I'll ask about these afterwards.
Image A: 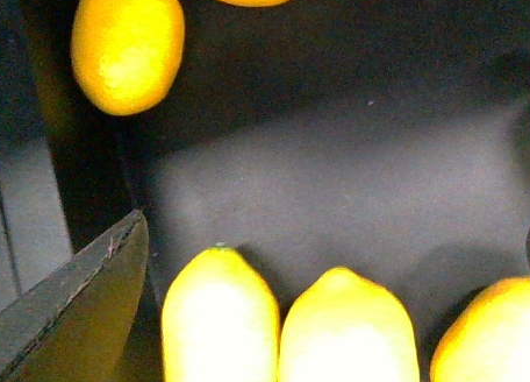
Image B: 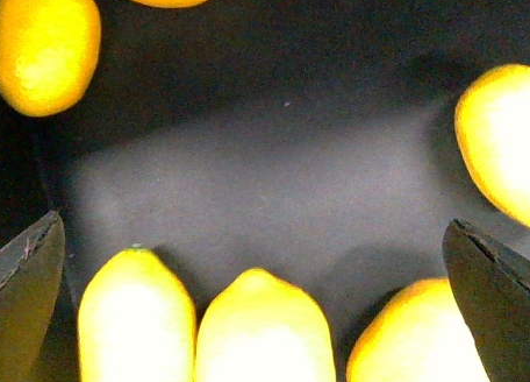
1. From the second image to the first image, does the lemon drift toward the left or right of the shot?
right
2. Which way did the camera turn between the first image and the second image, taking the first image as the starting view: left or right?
right
